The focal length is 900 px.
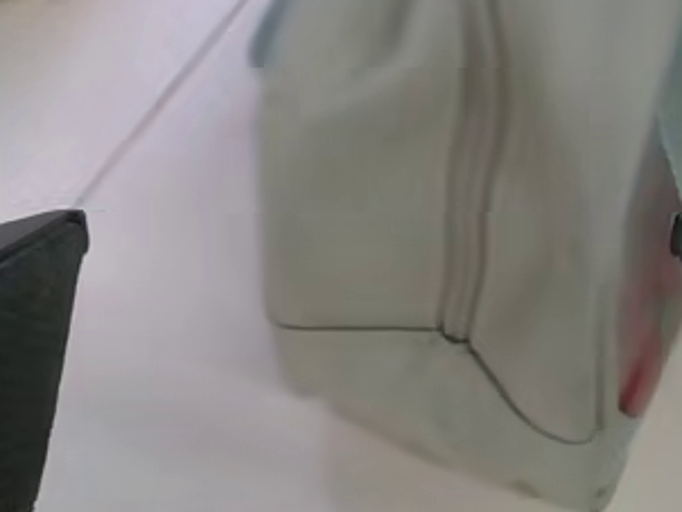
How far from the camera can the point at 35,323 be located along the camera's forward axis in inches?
3.31

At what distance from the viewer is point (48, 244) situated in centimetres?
8.9

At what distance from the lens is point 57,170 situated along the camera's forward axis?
0.339 m

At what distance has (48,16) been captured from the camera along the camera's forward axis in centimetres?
38.5

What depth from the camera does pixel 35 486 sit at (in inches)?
3.32

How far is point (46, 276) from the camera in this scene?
8.8 cm

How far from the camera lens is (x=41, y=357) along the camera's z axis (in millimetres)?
86

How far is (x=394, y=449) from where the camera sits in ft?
0.818

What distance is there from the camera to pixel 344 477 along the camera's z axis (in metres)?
0.248

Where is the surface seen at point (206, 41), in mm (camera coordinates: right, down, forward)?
(-56, -89, 361)
